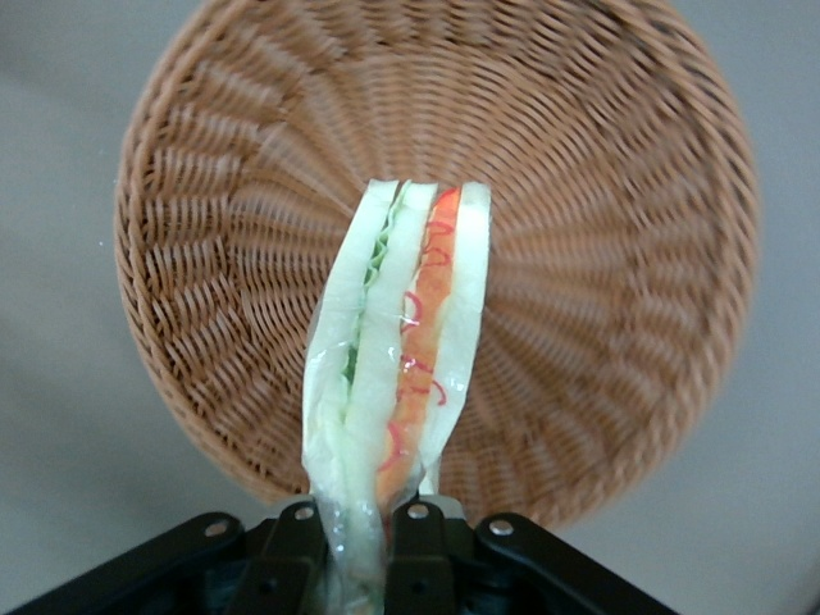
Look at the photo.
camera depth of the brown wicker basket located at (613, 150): 24.5 cm.
